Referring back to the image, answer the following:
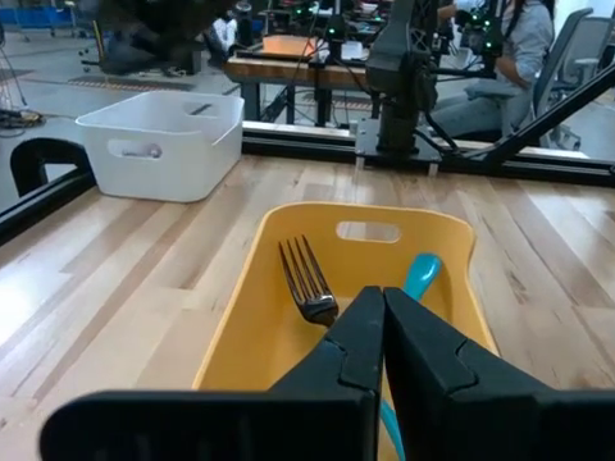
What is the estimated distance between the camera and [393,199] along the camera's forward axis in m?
0.51

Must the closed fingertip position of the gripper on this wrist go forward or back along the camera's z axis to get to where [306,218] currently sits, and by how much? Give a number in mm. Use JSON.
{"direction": "forward", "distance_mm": 203}

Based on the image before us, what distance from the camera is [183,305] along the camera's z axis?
32.4cm

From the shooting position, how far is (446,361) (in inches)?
2.51

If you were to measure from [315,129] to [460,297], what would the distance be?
0.52 meters

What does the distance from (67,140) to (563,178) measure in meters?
0.66

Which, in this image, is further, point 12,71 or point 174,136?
point 12,71

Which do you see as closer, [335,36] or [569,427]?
[569,427]

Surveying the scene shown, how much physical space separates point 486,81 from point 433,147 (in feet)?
4.39

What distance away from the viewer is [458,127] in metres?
1.85

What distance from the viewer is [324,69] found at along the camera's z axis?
4.955 feet

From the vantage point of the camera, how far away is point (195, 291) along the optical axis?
0.34 metres

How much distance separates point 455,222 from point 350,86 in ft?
4.39

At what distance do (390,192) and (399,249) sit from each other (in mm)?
225

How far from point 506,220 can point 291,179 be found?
0.27 meters

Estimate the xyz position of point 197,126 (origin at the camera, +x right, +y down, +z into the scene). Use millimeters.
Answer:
(-153, -148, 605)

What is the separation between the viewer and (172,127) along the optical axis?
0.61 m

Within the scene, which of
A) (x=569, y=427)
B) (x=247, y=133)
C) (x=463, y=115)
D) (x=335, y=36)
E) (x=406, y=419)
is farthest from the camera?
(x=463, y=115)

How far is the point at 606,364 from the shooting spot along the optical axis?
273 millimetres

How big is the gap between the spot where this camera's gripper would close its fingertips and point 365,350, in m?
0.04

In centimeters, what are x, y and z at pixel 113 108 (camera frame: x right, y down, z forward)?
(-23.2, -14.7, 52.2)

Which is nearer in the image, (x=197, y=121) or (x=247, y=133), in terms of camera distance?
(x=197, y=121)

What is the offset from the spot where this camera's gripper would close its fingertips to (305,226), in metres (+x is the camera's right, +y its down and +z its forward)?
(-0.021, -0.023, 0.206)

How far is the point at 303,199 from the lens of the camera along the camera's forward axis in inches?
19.75

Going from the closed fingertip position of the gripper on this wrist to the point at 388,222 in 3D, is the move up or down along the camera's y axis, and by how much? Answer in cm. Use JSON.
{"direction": "up", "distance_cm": 2.6}

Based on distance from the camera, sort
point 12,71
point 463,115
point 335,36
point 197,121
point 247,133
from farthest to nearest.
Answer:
point 12,71 > point 463,115 > point 335,36 > point 247,133 > point 197,121

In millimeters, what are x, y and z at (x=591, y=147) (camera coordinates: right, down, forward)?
(2114, -619, 2892)
